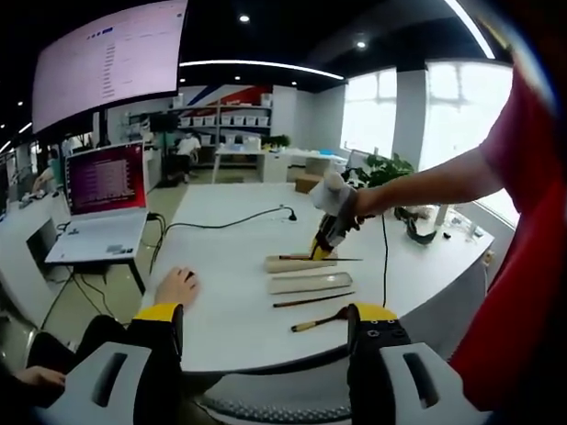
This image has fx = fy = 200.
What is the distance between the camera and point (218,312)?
It's 39 centimetres away.
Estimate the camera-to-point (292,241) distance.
71 centimetres from the camera.
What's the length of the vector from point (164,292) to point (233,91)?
Roughly 631 centimetres.
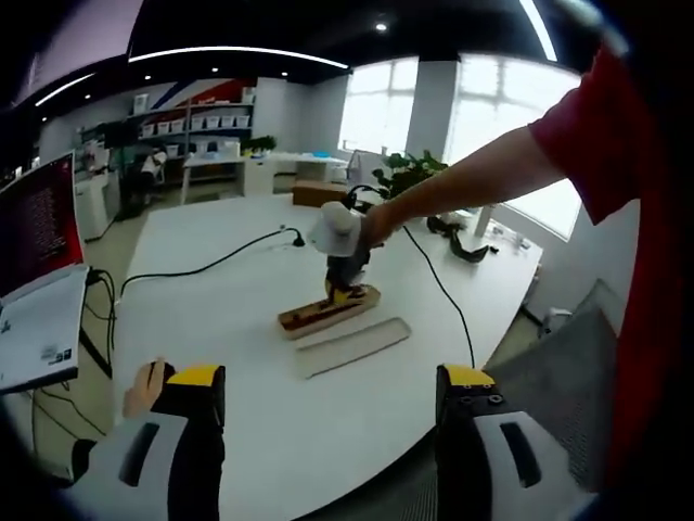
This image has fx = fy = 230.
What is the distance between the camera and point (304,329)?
It's 40 centimetres away.
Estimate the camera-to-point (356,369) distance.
36 centimetres from the camera.
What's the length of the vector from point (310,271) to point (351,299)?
Roughly 15 centimetres.
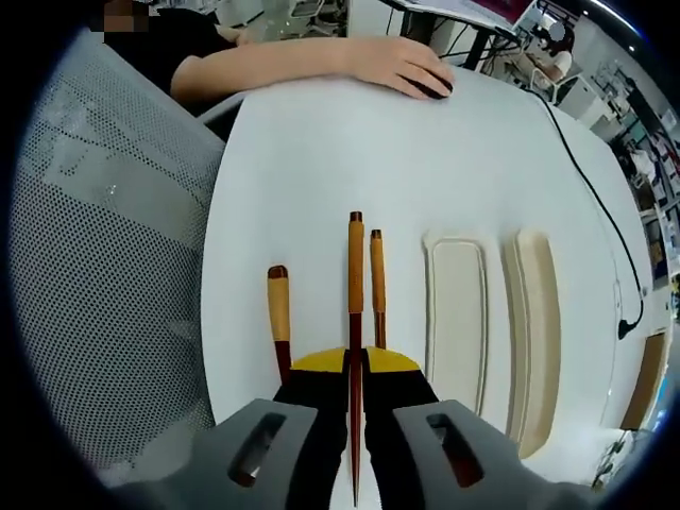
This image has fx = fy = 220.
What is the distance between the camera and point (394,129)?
It's 22 centimetres away.
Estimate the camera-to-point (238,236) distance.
17 centimetres from the camera.
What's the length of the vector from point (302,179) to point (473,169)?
Roughly 18 centimetres.
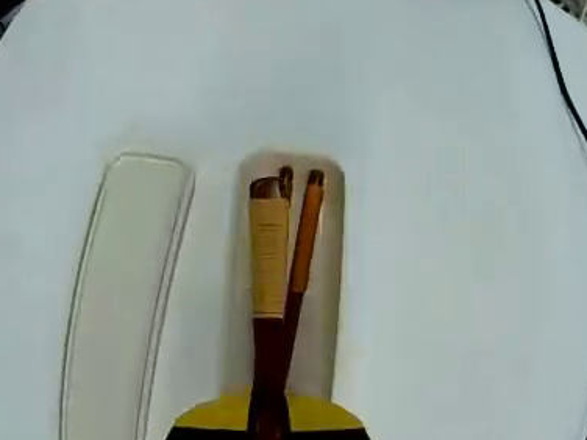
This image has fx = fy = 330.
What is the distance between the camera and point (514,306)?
It's 17 centimetres away.
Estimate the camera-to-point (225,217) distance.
17 centimetres from the camera.
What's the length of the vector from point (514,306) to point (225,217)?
Roughly 19 centimetres.
